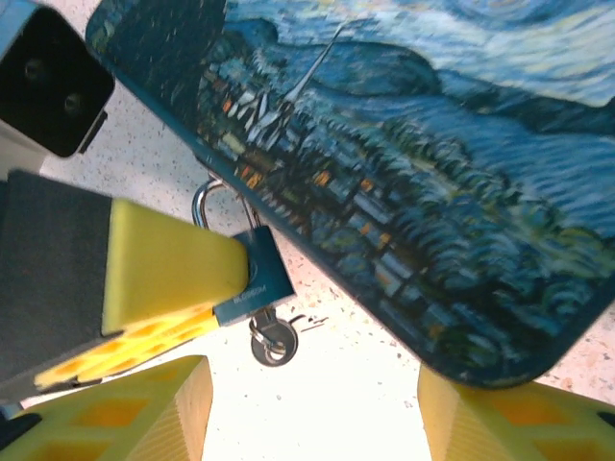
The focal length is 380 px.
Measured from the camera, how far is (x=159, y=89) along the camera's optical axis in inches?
4.30

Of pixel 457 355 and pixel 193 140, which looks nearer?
pixel 457 355

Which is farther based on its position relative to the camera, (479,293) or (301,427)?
(301,427)

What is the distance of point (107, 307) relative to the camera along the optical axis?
0.284ft

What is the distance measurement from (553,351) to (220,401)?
20.0 centimetres

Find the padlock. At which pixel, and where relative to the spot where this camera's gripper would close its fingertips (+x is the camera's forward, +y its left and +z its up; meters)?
[258,279], offset (0.019, 0.016, 0.021)

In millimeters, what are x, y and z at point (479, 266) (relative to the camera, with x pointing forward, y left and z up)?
(71, -33, -6)

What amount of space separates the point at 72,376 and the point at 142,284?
0.040m

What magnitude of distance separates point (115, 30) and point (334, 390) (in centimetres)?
17.4

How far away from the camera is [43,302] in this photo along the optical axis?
3.46 inches

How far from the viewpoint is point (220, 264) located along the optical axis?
0.108 meters

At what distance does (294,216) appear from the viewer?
87mm

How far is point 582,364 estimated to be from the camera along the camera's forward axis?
13.3 cm

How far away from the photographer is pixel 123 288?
0.088 metres

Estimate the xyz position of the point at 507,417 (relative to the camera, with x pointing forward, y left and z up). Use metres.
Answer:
(0.065, -0.035, -0.032)

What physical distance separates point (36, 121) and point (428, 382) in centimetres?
15.4

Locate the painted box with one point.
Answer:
(432,173)

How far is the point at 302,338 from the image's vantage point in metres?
0.195

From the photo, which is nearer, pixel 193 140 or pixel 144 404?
pixel 144 404

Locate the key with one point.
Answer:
(273, 340)
